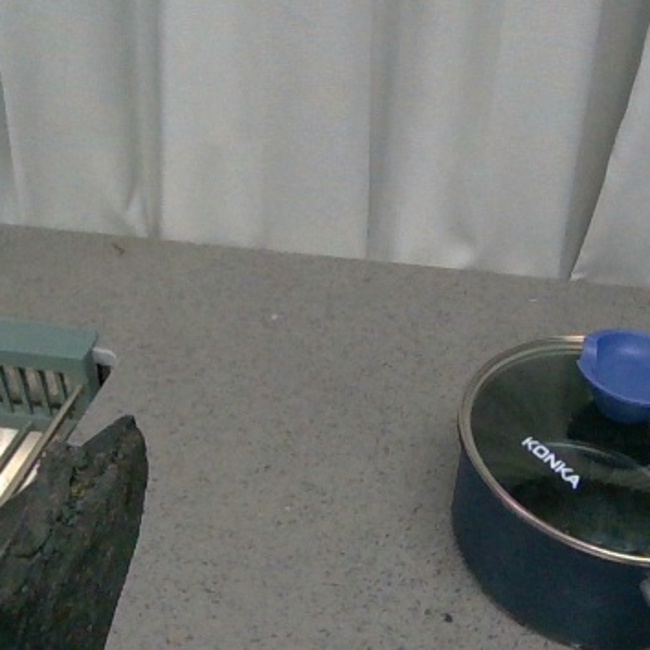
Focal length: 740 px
### If the camera had to face away from the pot at (x=605, y=529), which way would it rotate, left or right?
left

### Pushing the lid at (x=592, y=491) leftward: does that bring it nearer the image centre?
yes

